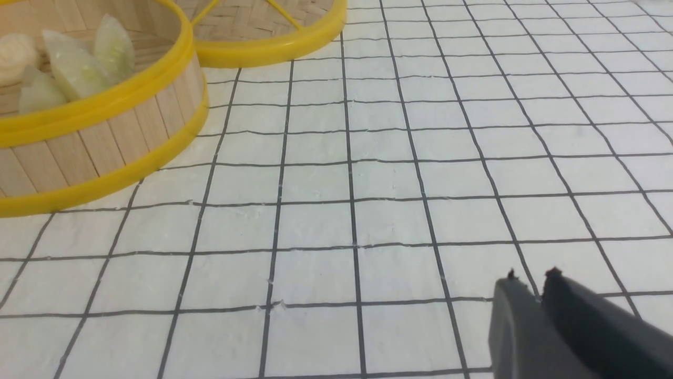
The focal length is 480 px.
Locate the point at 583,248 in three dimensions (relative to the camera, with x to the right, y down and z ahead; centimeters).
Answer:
(13.7, 2.9, 27.7)

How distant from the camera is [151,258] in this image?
282 mm

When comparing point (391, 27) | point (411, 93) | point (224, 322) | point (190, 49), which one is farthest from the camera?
point (391, 27)

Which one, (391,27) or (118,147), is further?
(391,27)

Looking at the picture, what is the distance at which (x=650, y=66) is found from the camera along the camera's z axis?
0.42 meters

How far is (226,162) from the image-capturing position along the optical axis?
34.5 cm

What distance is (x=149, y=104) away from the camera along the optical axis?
1.037 feet

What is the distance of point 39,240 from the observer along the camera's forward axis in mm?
295

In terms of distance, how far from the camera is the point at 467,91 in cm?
40.4

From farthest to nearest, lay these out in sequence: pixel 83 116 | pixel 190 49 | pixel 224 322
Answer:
pixel 190 49
pixel 83 116
pixel 224 322

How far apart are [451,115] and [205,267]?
0.22 metres

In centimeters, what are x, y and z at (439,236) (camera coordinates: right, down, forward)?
(5.6, 2.3, 28.8)

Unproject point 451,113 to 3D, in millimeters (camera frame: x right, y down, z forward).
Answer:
(84, -68, 381)

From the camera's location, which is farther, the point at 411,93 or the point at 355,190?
the point at 411,93

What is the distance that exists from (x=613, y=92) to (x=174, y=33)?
36.3 centimetres

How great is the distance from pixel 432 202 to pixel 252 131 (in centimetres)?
15.5

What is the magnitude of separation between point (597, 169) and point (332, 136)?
0.19m

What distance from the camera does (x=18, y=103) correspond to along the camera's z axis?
0.35 metres

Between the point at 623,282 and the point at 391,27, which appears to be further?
the point at 391,27

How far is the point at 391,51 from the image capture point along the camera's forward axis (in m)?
0.46

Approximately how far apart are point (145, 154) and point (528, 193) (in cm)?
25.9

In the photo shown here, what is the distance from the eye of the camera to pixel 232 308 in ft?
0.84

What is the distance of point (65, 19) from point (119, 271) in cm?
27.2
